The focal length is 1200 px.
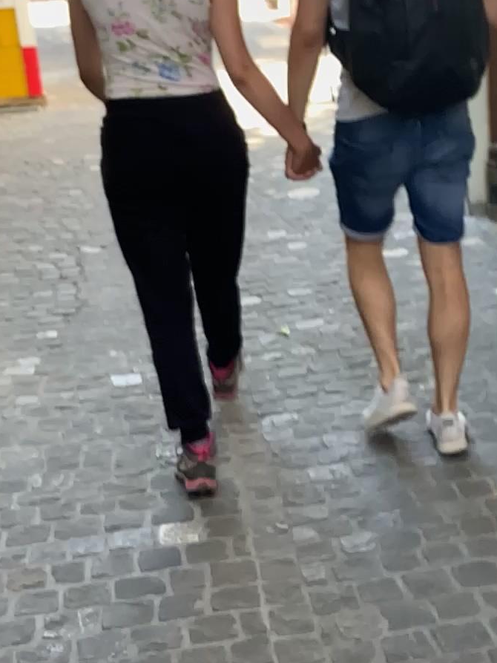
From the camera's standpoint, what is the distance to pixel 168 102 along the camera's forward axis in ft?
9.96

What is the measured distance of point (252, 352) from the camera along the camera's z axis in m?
4.31

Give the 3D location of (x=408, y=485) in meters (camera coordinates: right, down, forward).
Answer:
(0.42, 0.41, 3.14)

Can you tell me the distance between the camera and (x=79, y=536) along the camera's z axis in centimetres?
300

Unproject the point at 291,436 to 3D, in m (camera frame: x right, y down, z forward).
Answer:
(0.13, 0.31, 3.54)

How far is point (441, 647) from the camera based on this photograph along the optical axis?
240 cm

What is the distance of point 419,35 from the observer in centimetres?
273

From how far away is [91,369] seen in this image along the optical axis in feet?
13.8

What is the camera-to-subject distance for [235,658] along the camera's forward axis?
2.44 meters

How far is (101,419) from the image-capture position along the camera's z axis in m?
3.75

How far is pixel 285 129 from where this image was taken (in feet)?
9.83

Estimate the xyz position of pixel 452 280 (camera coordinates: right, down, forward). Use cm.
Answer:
(55, -14, 320)
